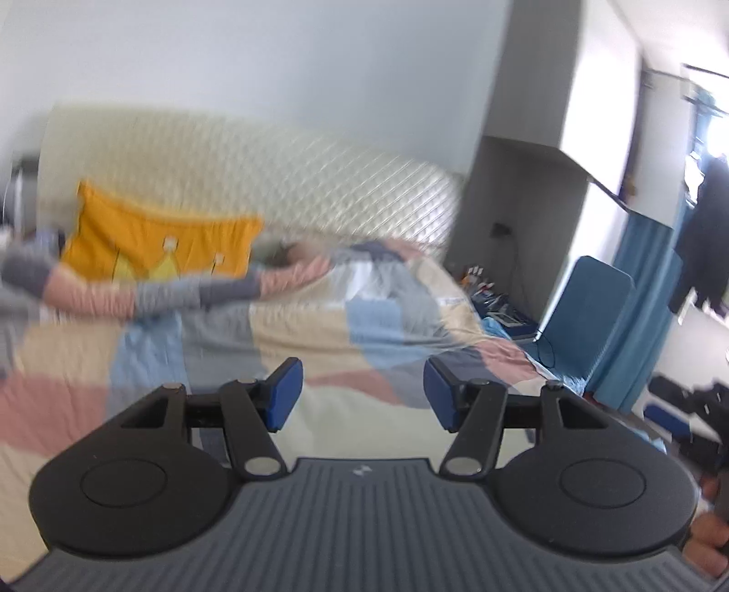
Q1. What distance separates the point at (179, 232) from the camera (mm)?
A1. 936 millimeters

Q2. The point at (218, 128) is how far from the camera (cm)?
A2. 99.8 centimeters

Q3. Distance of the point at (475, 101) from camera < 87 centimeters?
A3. no

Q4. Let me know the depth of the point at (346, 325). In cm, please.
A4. 82.7 centimeters

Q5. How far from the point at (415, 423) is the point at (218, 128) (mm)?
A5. 1076 millimeters

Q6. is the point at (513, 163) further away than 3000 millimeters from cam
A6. no

